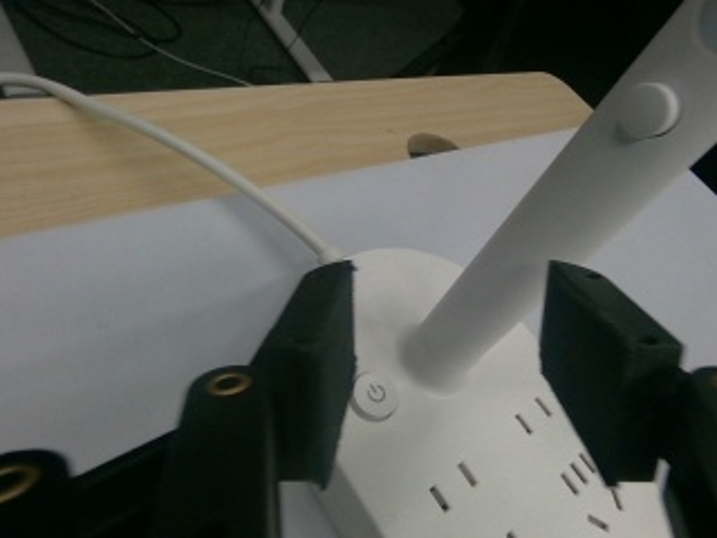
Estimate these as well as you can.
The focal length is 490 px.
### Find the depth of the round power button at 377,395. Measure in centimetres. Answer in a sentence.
The z-distance from the camera to the round power button at 377,395 is 15.4 centimetres.

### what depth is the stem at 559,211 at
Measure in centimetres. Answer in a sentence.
The stem at 559,211 has a depth from the camera of 10.5 centimetres.

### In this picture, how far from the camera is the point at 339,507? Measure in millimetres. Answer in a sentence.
The point at 339,507 appears at a camera distance of 149 millimetres.

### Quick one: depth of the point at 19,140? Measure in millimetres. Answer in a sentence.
In this image, the depth of the point at 19,140 is roughly 234 millimetres.

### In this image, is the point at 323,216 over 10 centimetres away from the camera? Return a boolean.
true

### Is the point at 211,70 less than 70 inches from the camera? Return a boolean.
true

